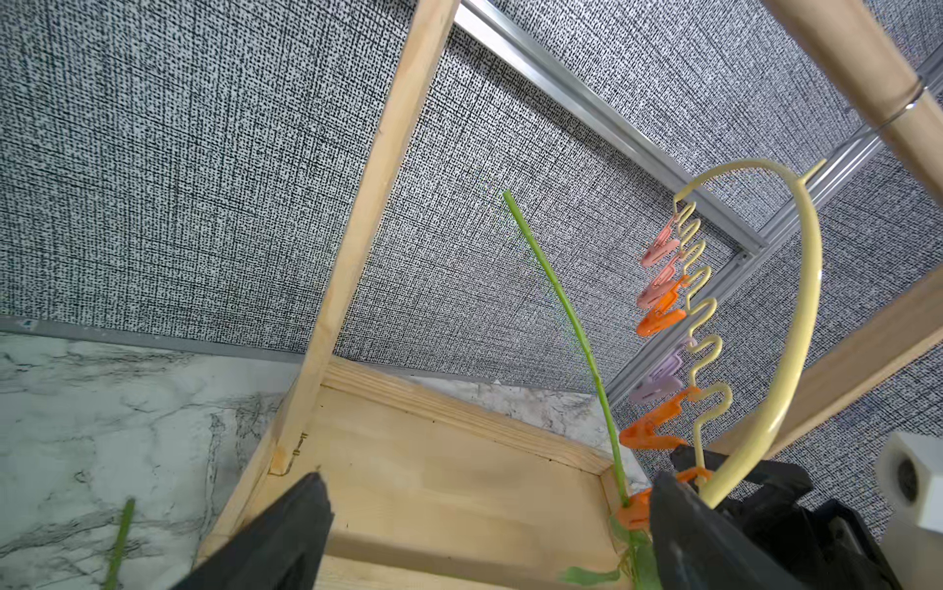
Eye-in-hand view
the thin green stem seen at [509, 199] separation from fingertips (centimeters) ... 43
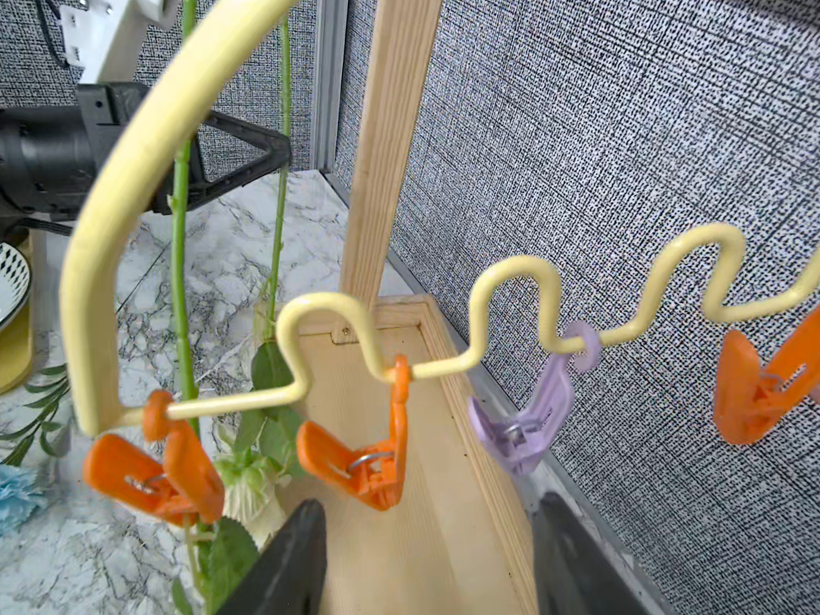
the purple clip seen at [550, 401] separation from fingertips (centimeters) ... 5
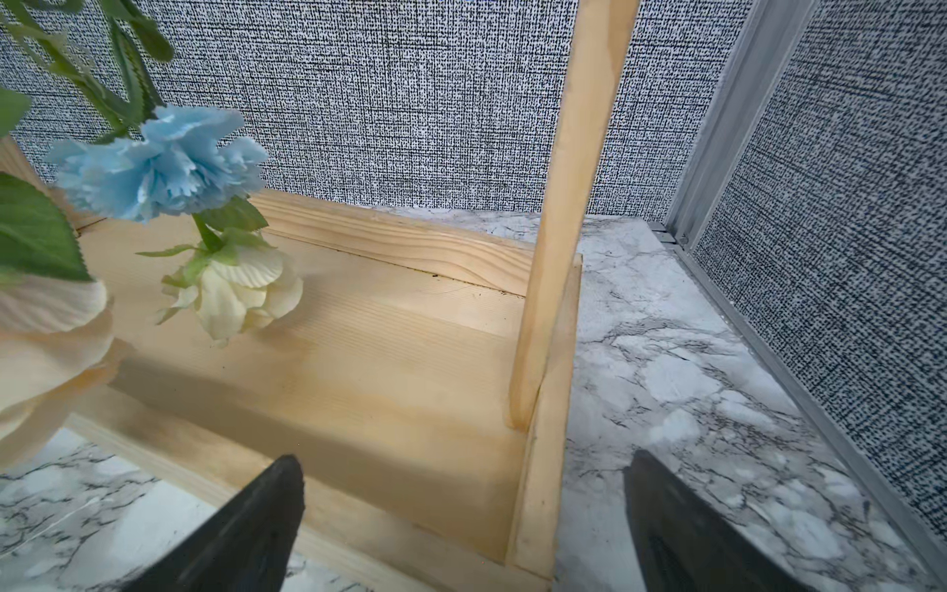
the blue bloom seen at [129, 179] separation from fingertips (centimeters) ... 18
